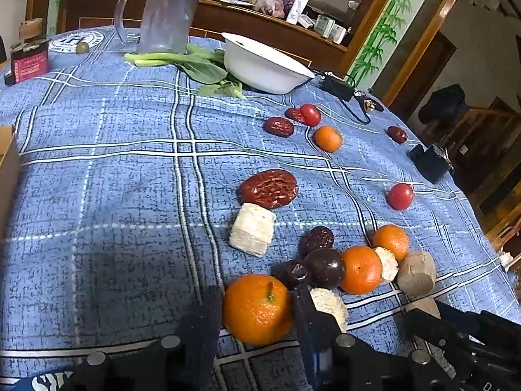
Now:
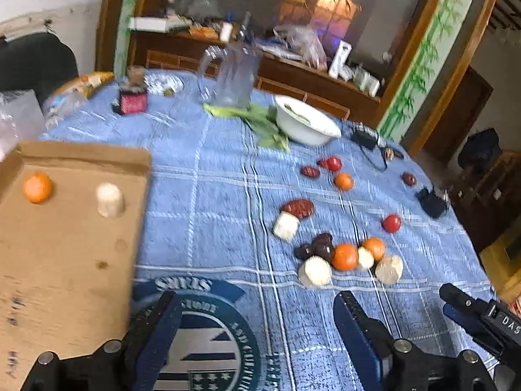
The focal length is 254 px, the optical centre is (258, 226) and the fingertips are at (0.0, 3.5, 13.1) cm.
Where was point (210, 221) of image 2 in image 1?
[109, 240]
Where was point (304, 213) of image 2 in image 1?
[281, 194]
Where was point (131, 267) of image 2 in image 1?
out of view
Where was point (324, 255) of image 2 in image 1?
[328, 275]
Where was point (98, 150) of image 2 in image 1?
out of view
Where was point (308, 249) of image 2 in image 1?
[299, 268]
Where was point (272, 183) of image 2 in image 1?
[221, 148]
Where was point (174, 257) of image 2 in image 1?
[50, 328]
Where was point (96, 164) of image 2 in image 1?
out of view
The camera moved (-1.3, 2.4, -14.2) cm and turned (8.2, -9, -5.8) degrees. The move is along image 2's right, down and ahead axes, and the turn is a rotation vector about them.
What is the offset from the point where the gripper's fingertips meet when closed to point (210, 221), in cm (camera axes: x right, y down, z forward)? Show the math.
In image 1: (109, 240)
Lens distortion: too large to triangulate
Estimated depth: about 28.1 cm
Right of the camera = (x - centre x) * depth / focal length = (210 - 258) * 28.1 / 254 = -5.3 cm
Down from the camera = (y - centre y) * depth / focal length = (221 - 226) * 28.1 / 254 = -0.6 cm
Offset = (right, down, depth) - fingertips = (-5.3, -0.6, 28.1) - (0.0, 3.5, 13.1) = (-5.3, -4.1, 15.0) cm
If I closed now, would that point be between the fingertips? no
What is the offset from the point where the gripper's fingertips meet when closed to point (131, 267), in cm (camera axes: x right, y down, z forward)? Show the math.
In image 1: out of view, so can't triangulate
Estimated depth: about 20.4 cm
Right of the camera: about -11.2 cm
Down from the camera: about 3.6 cm
Offset = (right, down, depth) - fingertips = (-11.2, 3.6, 20.4) - (0.0, 3.5, 13.1) = (-11.2, 0.1, 7.3) cm
If I closed now, would that point be between the fingertips? no
